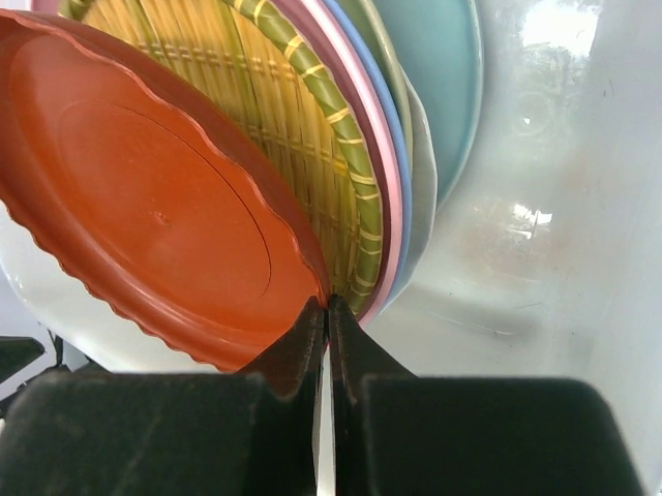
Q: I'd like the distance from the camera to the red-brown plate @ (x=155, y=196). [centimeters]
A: It's 17.2 cm away.
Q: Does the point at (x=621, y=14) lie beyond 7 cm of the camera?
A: Yes.
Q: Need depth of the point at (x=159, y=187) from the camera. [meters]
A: The point at (x=159, y=187) sits about 0.166 m away.
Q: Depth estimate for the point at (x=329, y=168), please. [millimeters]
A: Roughly 143 mm.
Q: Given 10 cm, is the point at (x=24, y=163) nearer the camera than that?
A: No.
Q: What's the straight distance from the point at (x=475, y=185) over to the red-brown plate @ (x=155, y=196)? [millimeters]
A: The distance is about 153 mm.
